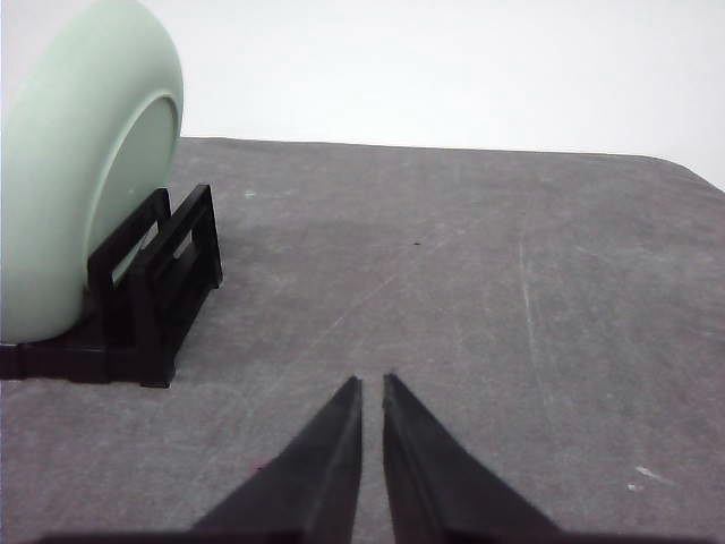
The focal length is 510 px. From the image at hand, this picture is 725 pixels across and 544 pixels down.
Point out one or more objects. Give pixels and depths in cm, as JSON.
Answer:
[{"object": "pale green plate", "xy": [79, 170], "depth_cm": 22.2}]

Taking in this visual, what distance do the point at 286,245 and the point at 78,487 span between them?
252mm

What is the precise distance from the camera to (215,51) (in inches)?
25.65

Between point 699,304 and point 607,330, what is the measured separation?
0.10 meters

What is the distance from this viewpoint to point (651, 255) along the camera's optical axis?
465 mm

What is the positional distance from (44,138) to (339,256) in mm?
255

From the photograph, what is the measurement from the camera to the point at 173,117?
0.33 metres

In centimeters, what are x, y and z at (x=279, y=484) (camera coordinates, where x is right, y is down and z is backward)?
(-1.4, 3.2, -7.8)

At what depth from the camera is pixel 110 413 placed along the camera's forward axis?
0.28 metres

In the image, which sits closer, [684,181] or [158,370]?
[158,370]

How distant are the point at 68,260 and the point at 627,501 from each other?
0.29m

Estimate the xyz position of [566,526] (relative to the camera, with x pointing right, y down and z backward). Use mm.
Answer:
(88, 116, -233)

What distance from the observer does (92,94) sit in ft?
0.72

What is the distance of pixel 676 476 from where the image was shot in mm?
259

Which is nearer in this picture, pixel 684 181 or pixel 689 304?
pixel 689 304

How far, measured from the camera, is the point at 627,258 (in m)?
0.46

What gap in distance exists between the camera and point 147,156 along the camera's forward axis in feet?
1.01

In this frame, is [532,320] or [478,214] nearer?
[532,320]
